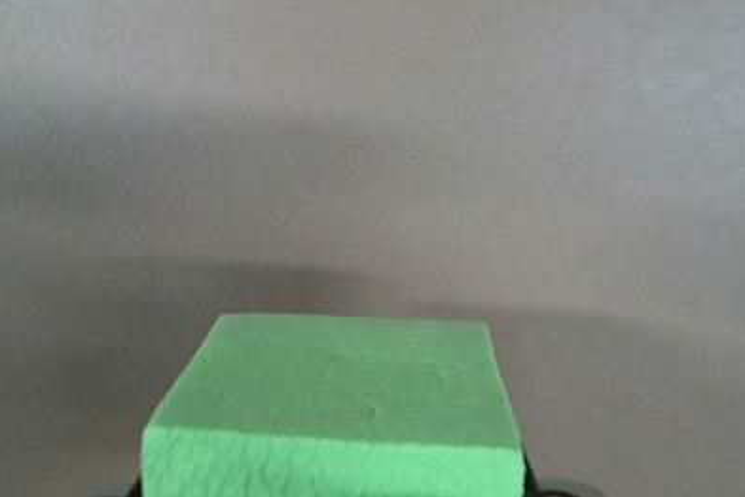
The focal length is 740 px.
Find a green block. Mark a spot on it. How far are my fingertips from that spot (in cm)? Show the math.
Where the fingertips would meet: at (346, 435), depth ≈ 16.4 cm
Green block: at (334, 463), depth ≈ 11.2 cm
Forward = object depth − fingertip depth = 11.2 − 16.4 = -5.2 cm
Right of the fingertips ≈ 0.2 cm
Down from the fingertips ≈ -1.5 cm
Total distance = √(forward² + right² + down²) = √((-5.2)² + 0.2² + (-1.5)²) = 5.4 cm
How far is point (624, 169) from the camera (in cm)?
23.0
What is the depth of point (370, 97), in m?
0.235
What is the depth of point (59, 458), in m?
0.253
